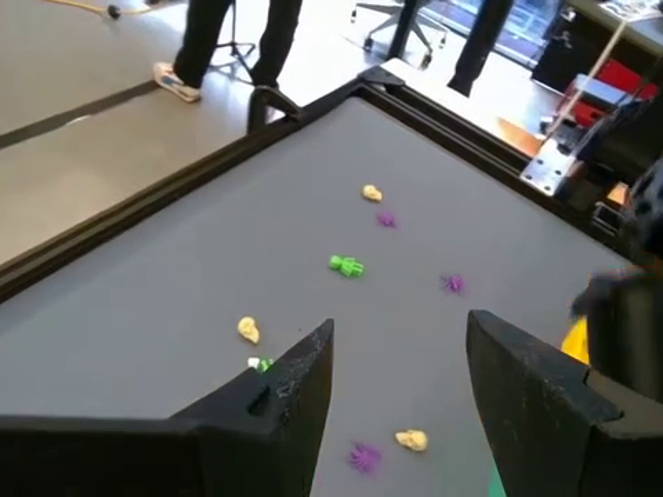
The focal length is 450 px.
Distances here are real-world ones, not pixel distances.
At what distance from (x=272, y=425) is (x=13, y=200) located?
176.8 cm

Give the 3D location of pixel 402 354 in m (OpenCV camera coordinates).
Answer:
(0.068, 0.100, 0.419)

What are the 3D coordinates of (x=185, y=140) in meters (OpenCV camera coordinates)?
(-0.595, -0.444, 1.857)

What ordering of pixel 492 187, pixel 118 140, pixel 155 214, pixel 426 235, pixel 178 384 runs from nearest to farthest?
pixel 178 384 < pixel 155 214 < pixel 426 235 < pixel 492 187 < pixel 118 140

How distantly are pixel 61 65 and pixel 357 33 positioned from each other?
65.92 inches

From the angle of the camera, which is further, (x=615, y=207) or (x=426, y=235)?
(x=615, y=207)

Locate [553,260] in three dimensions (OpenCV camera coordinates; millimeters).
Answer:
(279, 15, 549)

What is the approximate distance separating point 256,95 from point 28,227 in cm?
119.6

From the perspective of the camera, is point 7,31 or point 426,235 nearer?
point 426,235

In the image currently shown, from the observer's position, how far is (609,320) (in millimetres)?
189

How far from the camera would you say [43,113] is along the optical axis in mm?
1785

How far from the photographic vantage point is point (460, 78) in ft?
7.500

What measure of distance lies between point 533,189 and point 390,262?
0.886 feet

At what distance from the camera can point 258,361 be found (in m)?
0.382

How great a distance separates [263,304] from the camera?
1.389 feet

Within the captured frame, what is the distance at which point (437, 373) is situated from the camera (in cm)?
41.4

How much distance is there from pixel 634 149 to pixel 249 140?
45.3cm

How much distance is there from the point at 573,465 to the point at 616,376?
148 mm

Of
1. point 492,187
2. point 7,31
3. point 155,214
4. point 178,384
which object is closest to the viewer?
point 178,384

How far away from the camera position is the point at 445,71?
267.7cm

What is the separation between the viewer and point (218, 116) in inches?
79.17

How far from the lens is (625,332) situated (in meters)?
0.180
